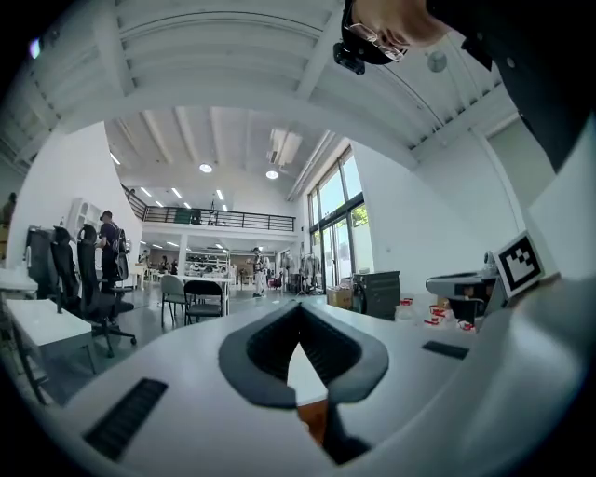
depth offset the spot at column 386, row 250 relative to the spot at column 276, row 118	-5.0 ft
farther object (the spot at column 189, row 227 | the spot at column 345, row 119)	the spot at column 189, row 227
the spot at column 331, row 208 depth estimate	15.3 ft
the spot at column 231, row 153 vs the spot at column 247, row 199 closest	the spot at column 231, row 153
